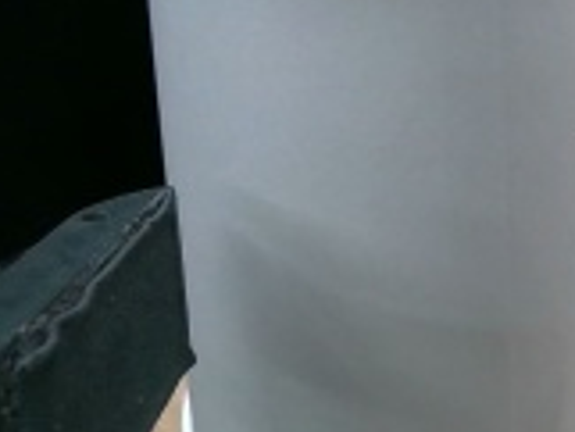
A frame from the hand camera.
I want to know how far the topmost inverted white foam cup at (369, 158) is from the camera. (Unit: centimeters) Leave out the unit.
10.6
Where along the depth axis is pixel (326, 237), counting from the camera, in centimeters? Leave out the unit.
11.3
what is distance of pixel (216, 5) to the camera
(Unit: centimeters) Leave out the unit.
10.7
